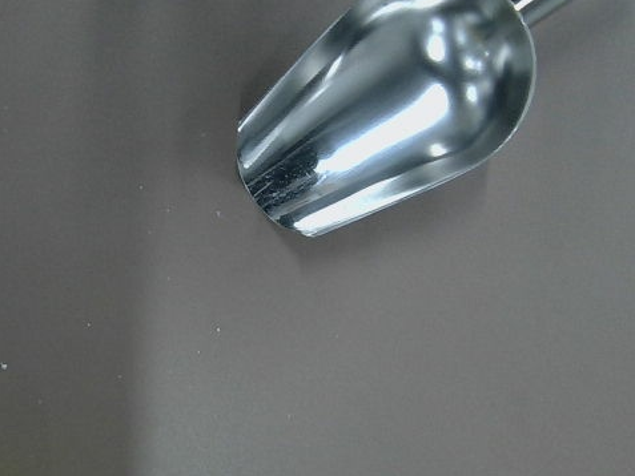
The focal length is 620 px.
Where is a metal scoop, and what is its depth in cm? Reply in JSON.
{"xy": [392, 105], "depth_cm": 30.6}
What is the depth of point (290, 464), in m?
0.35
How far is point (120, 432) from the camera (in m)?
0.34
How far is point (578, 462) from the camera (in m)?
0.35
